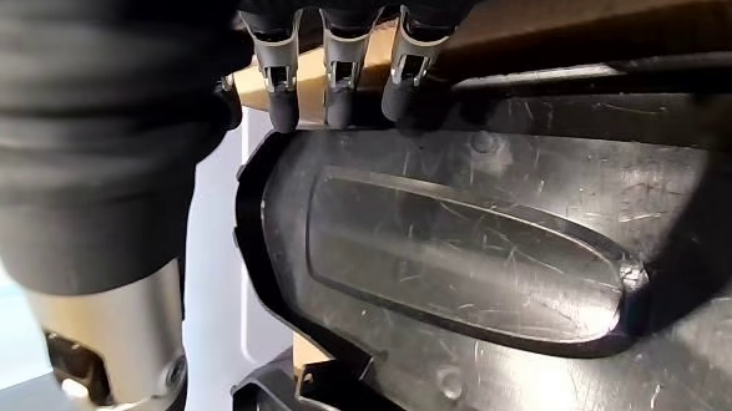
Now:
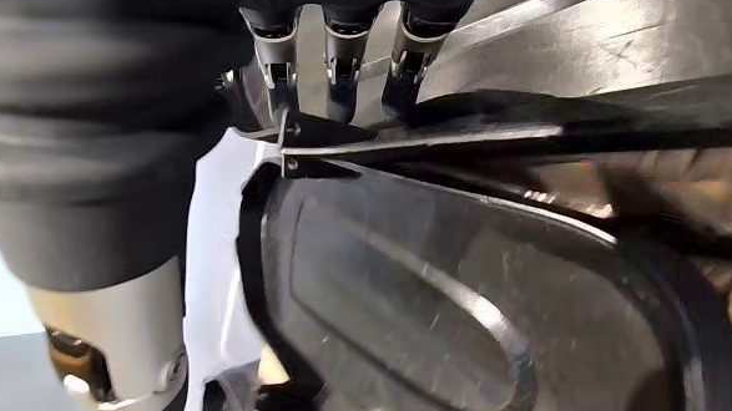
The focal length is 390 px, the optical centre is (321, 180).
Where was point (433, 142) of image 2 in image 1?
[527, 77]
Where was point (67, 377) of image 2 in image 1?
on the gripper
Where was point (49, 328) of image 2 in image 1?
on the gripper
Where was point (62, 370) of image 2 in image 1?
on the gripper
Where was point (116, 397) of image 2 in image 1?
on the gripper
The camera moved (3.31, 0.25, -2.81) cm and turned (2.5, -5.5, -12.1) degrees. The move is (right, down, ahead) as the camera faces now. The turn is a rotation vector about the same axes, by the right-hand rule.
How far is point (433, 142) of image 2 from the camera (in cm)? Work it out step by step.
Match in image 1: (527, 77)
Lens distortion: small
Without the rotation = (527, 77) rotated by (-2.5, 5.5, 12.1) degrees = (592, 141)
Disparity in x = 592 - 433 = 159 px
Pixels from centre = 592 - 321 = 271 px
Depth = (focal length * move right - pixels from centre * move ahead) / disparity = (390 * 3.31 - 271 * (-2.81)) / 159 = (1290.9 - (-761.51)) / 159 = 2052.41 / 159 = 12.9 cm
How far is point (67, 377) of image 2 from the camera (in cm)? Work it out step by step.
Match in image 1: it moves with the camera, so can't triangulate
Estimated depth ~ 7.3 cm
